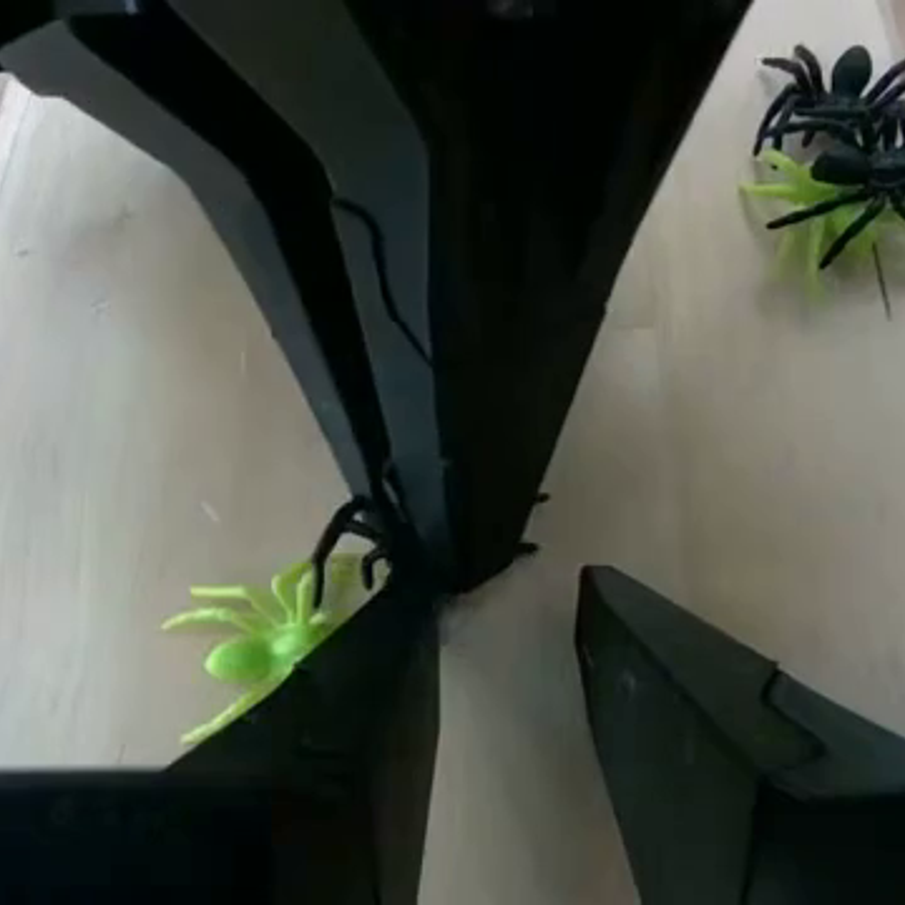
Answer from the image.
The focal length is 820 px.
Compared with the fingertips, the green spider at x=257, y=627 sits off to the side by 3.6 centimeters left.
